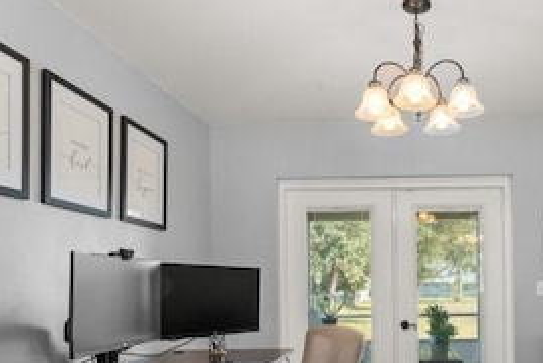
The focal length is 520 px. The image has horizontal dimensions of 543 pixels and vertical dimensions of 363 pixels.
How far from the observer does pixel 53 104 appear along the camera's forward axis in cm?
274

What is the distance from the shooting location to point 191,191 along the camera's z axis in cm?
417

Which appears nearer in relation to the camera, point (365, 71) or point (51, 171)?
point (51, 171)

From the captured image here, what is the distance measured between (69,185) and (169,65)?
41.5 inches

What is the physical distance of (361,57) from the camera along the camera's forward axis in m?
3.06

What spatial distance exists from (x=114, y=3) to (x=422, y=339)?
2969 millimetres

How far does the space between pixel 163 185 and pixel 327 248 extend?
1.33m

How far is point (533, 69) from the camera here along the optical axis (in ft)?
9.94

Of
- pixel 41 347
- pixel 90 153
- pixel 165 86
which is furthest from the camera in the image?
pixel 165 86

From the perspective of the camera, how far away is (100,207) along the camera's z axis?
3.00 metres

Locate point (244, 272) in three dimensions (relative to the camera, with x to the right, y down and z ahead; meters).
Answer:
(-0.15, 0.61, 3.52)

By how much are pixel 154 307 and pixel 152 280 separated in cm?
13

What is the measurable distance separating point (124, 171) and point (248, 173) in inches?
52.1

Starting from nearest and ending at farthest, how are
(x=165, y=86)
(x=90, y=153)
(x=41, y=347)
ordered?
1. (x=41, y=347)
2. (x=90, y=153)
3. (x=165, y=86)

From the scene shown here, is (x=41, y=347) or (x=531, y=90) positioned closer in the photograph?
(x=41, y=347)

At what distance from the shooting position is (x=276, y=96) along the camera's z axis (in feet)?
12.6

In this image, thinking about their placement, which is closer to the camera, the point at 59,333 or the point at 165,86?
the point at 59,333

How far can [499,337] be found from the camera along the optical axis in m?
3.77

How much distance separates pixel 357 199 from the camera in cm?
425

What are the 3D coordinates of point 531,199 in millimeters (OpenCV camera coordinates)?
(2035, 112, 3794)

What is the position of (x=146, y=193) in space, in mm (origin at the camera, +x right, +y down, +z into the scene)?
(-685, 109, 3509)

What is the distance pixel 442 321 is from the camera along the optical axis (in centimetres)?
393

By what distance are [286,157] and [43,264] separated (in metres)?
2.19
